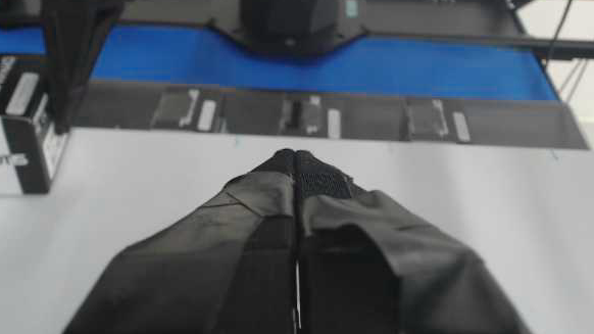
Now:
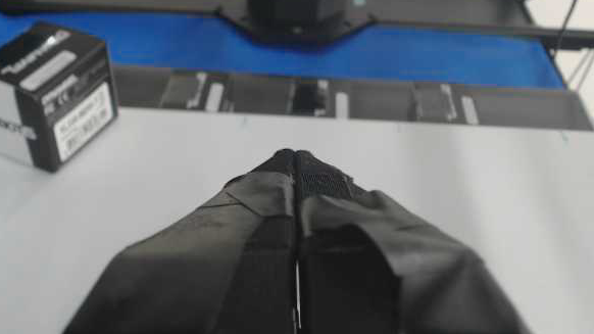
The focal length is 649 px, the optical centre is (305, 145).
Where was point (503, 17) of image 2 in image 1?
[495, 27]
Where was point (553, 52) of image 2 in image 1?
[545, 62]
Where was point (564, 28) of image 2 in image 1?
[556, 38]
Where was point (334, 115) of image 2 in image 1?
[326, 133]
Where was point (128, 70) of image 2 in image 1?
[120, 87]
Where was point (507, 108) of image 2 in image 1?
[499, 121]
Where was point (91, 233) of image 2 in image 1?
[82, 257]
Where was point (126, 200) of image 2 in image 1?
[117, 223]
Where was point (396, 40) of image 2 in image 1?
[388, 52]
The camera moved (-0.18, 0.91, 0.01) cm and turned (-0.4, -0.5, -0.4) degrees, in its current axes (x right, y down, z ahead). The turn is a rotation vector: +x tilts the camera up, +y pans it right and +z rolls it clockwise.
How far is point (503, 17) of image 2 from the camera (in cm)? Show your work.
Same point in image 1: (495, 27)
Lens distortion: small
Corrected for the turn = (495, 27) rotated by (0.4, 0.5, 0.4) degrees = (502, 23)
Disparity in y = 23 − 17 = 6 px, too small to triangulate
Estimated depth ≈ 85.3 cm
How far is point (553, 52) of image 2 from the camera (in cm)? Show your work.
Same point in image 1: (545, 62)
Lens distortion: small
Corrected for the turn = (545, 62) rotated by (0.4, 0.5, 0.4) degrees = (552, 59)
Disparity in y = 59 − 52 = 7 px, too small to triangulate
Estimated depth ≈ 81.4 cm
